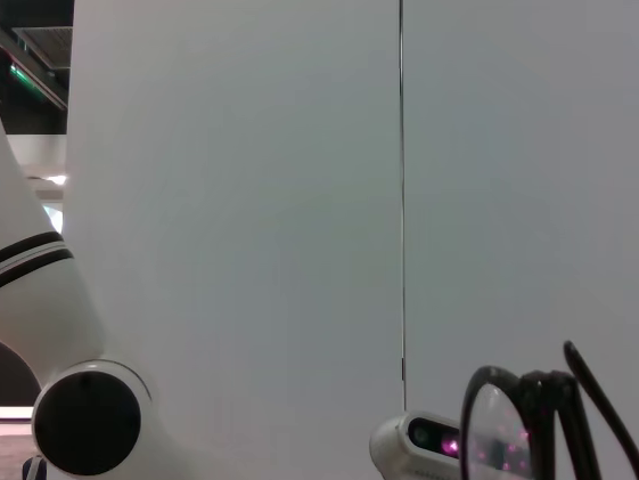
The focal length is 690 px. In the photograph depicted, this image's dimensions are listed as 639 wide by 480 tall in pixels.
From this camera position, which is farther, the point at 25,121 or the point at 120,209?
the point at 25,121

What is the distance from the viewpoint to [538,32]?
0.762 m

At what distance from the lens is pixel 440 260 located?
73.6cm

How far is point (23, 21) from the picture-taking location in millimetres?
3642

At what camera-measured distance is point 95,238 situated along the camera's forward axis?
0.751 metres

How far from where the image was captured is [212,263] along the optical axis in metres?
0.745

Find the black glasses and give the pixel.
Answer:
(500, 444)

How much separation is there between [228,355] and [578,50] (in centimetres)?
50.5

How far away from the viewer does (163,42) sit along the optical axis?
77.9 centimetres

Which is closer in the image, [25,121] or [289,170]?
[289,170]

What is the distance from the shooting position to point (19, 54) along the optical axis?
12.259ft

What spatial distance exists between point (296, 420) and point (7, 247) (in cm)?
39.2

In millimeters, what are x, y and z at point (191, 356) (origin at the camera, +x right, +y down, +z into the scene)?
(-134, 123, 734)

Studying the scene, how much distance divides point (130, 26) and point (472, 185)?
0.419 metres

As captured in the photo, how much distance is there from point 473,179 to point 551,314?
0.165 m

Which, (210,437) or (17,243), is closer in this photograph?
(17,243)

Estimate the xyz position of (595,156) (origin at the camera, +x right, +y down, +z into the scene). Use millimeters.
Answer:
(298, -90, 742)

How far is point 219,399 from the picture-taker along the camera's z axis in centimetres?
72.8
